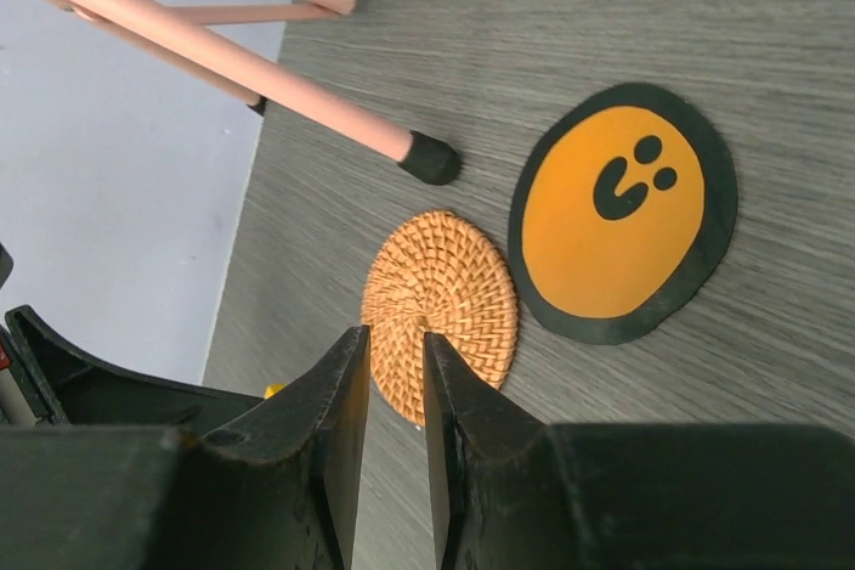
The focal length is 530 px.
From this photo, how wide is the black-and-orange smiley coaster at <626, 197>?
~0.087 m
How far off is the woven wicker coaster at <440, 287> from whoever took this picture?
~0.240 m
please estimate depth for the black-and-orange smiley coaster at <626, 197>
~0.180 m
